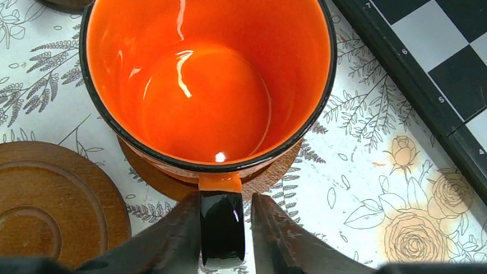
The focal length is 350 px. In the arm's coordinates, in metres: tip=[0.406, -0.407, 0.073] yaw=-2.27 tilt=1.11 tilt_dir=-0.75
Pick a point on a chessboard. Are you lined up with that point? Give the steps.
Chessboard: pixel (463, 20)
Spot straight below the gripper: (226, 202)
Gap right in the picture ≈ 0.149 m
Gap up in the picture ≈ 0.116 m
Picture right, in the arm's axes = (cos(yaw), sin(yaw)) = (cos(-2.27), sin(-2.27)) = (-0.644, -0.765)
Picture up, in the arm's axes = (-sin(yaw), cos(yaw)) = (0.765, -0.644)
Move = gap right × picture right + gap up × picture up = 0.149 × (-0.644, -0.765) + 0.116 × (0.765, -0.644) = (-0.007, -0.189) m
Target = tip + move = (0.406, -0.407) + (-0.007, -0.189) = (0.399, -0.596) m
Distance to move = √((-0.007)² + (-0.189)²) = 0.189 m
Lined up (within 0.02 m)? 0.189 ≥ 0.02, so no
